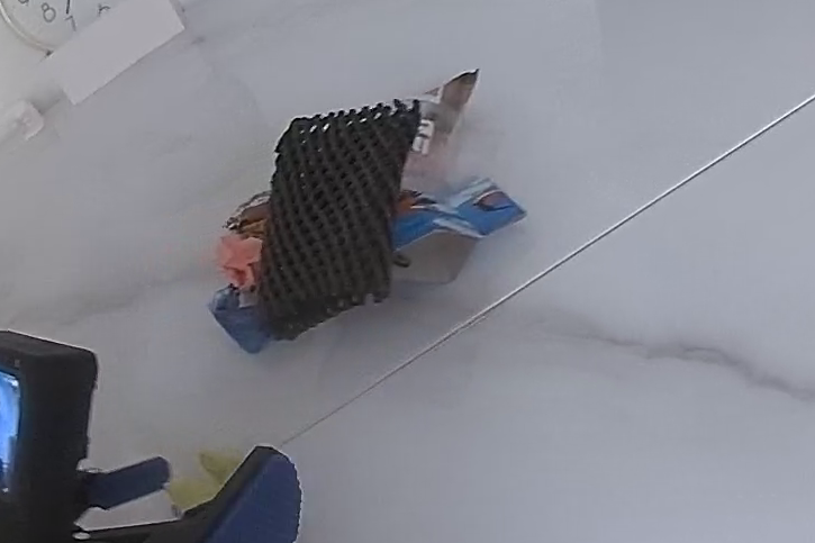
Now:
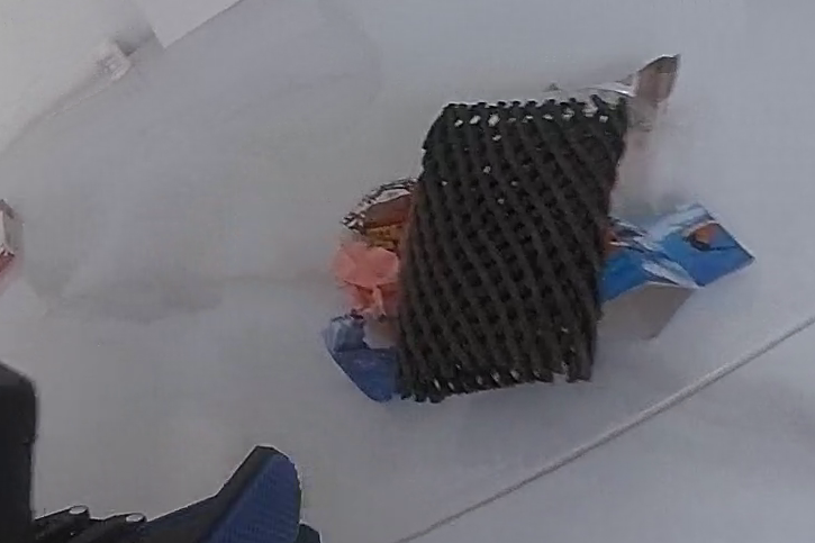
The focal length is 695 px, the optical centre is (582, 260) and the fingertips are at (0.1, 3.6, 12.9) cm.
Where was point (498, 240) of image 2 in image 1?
[326, 209]
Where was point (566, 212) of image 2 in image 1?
[370, 182]
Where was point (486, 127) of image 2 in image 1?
[320, 132]
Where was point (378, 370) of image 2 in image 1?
[247, 323]
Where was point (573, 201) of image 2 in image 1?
[375, 173]
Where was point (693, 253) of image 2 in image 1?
[480, 213]
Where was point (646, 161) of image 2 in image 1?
[452, 153]
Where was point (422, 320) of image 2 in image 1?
[274, 274]
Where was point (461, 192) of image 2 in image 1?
[301, 180]
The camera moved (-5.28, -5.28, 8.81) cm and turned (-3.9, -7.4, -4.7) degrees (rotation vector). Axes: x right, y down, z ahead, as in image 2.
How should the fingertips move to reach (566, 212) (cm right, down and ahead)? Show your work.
In image 1: (370, 182)
Lens distortion: too large to triangulate
Estimated depth ~ 26.0 cm
Right of the camera = (x - centre x) * depth / focal length = (566 - 582) * 26.0 / 695 = -0.6 cm
Down from the camera = (y - centre y) * depth / focal length = (212 - 260) * 26.0 / 695 = -1.8 cm
Offset = (right, down, depth) - fingertips = (-0.6, -1.8, 26.0) - (0.1, 3.6, 12.9) = (-0.7, -5.4, 13.1) cm
Is that point where the fingertips would close? no
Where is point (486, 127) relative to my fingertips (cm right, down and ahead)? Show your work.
In image 1: (320, 132)
Lens distortion: too large to triangulate
Estimated depth ~ 30.1 cm
Right of the camera = (x - centre x) * depth / focal length = (486 - 582) * 30.1 / 695 = -4.2 cm
Down from the camera = (y - centre y) * depth / focal length = (127 - 260) * 30.1 / 695 = -5.8 cm
Offset = (right, down, depth) - fingertips = (-4.2, -5.8, 30.1) - (0.1, 3.6, 12.9) = (-4.3, -9.4, 17.2) cm
Is that point where the fingertips would close? no
